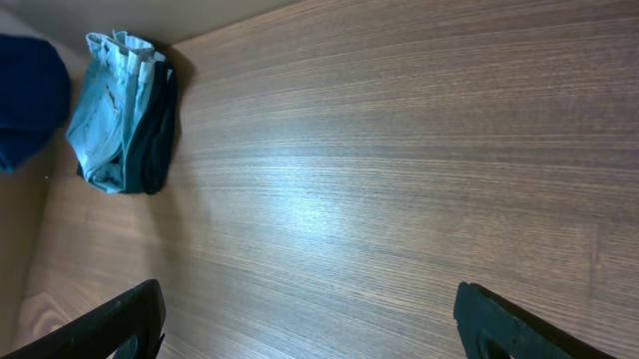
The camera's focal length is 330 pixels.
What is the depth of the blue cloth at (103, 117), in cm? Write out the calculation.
Real span ≈ 27.3 cm
Edges: (85, 179), (129, 35)
Apparent span = √((129 - 85)² + (179 - 35)²) = 151 px
Depth = focal length · real span / apparent span = 330 · 27.3 / 151 = 59.7 cm
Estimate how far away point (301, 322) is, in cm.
36.5
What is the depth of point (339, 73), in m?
0.40
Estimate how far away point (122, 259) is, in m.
0.58
